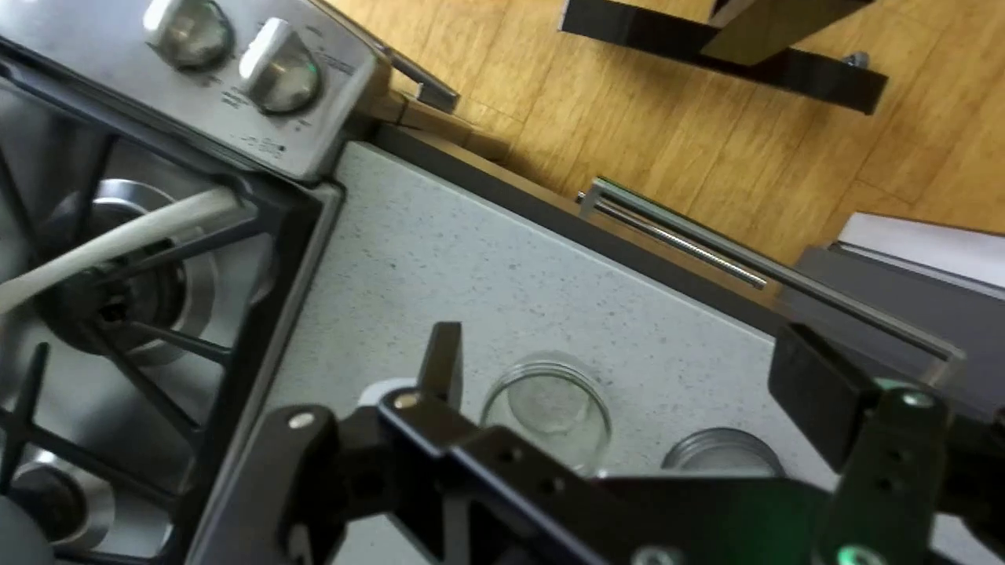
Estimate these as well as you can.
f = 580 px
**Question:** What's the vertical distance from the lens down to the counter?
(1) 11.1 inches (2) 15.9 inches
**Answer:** 2

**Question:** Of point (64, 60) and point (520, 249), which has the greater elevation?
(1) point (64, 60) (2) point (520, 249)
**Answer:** 1

